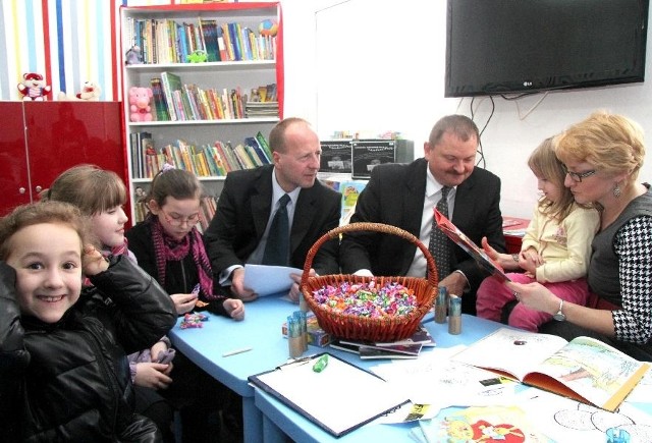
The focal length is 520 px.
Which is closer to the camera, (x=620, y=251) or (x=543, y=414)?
(x=543, y=414)

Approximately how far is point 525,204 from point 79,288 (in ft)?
8.20

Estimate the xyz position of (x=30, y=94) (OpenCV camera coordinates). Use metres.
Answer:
(-2.53, -1.09, 4.43)

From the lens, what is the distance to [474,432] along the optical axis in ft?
3.12

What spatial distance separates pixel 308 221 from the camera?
7.76ft

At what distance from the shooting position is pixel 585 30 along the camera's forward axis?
253 centimetres

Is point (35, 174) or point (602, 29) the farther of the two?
point (35, 174)

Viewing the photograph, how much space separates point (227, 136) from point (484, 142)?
7.34 feet

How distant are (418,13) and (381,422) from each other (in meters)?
3.23

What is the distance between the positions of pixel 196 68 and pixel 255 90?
0.60 metres

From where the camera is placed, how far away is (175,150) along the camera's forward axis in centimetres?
421

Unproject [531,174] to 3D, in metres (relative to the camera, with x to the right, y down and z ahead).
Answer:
(1.17, -0.27, 2.96)

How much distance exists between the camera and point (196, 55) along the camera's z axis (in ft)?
13.5

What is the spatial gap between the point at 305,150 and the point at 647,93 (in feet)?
5.33

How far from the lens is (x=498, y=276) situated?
5.16 ft

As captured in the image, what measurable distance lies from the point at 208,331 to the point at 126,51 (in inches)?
129

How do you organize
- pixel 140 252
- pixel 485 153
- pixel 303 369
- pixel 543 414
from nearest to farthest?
pixel 543 414 < pixel 303 369 < pixel 140 252 < pixel 485 153

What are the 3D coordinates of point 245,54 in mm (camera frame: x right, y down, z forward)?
(-650, -1341, 4164)

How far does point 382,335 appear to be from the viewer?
1.30 m

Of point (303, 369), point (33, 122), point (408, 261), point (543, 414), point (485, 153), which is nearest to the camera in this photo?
point (543, 414)

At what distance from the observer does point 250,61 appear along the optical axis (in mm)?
4082

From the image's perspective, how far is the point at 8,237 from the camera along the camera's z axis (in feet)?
4.03
